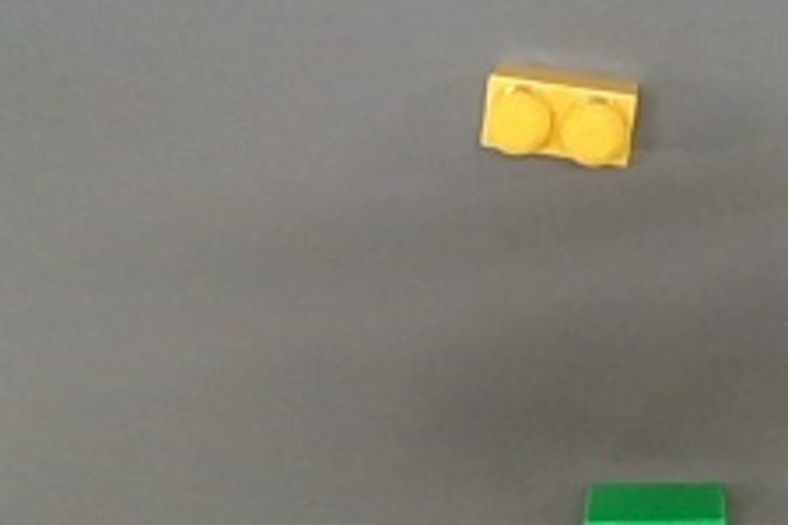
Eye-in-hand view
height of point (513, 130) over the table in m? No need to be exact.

roughly 0.04 metres

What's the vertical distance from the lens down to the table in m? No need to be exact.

roughly 0.59 metres

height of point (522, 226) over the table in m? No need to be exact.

roughly 0.00 metres

